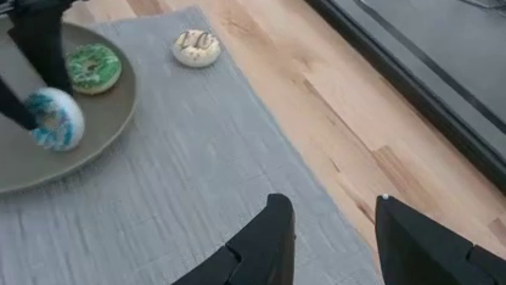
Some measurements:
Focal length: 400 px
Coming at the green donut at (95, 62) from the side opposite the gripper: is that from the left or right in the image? left
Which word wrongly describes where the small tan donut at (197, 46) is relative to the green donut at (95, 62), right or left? left
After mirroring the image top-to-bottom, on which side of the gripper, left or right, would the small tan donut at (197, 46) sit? left
